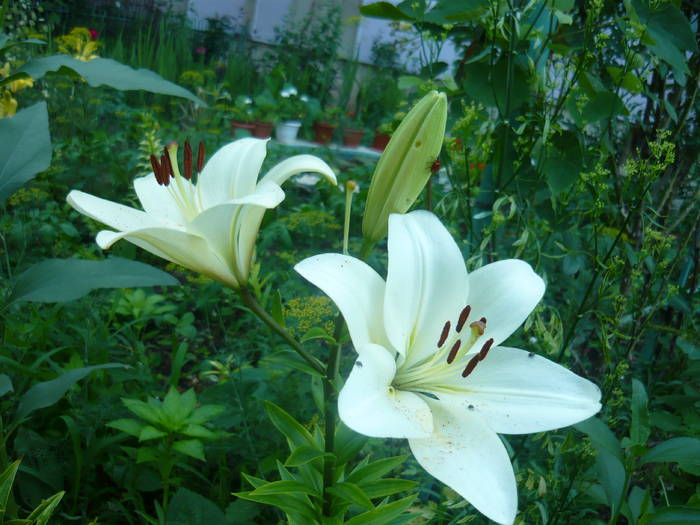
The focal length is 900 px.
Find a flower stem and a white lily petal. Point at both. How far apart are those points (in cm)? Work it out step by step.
Flower stem: at (279, 329), depth ≈ 48.9 cm
White lily petal: at (525, 392), depth ≈ 48.8 cm
Difference in the image plane ≈ 13.8 cm
Depth difference = 48.9 - 48.8 = 0.1 cm
Straight-line distance = √(difference in the image plane² + depth difference²) = √(13.8² + 0.1²) = 13.8 cm
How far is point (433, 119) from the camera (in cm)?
47.3
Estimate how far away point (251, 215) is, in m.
0.487
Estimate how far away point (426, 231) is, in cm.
50.0
